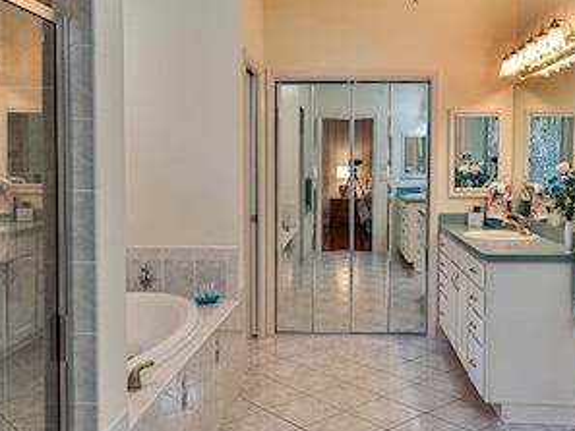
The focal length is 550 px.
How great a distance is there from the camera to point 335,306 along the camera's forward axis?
4570mm

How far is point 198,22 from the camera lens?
3.45 meters

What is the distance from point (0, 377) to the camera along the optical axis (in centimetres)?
155

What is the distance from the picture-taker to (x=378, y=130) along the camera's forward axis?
14.4 feet

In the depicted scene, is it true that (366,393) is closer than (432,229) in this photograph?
Yes

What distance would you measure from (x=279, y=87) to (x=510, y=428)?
9.56 feet

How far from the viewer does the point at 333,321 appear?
4553mm

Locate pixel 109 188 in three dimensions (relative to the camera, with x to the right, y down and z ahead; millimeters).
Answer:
(-514, -82, 1652)

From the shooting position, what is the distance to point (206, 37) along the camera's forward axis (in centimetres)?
345

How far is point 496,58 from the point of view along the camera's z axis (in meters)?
4.21

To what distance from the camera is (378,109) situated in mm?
4361

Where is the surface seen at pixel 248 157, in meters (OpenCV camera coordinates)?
(-0.27, -0.43, 4.06)

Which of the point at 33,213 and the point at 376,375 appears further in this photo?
the point at 376,375

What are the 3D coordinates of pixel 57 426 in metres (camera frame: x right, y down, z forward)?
(-0.64, 0.59, 1.63)

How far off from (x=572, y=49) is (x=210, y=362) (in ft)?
8.54

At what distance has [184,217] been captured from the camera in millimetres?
3550

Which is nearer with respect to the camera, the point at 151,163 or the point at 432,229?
the point at 151,163

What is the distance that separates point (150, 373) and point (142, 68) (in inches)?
80.5

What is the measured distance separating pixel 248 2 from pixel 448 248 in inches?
87.1

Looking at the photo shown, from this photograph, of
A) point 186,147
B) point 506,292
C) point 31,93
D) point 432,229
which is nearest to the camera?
point 31,93

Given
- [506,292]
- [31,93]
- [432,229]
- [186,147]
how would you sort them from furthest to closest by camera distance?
[432,229]
[186,147]
[506,292]
[31,93]

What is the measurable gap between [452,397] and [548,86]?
209 cm

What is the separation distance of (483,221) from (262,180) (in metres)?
1.71
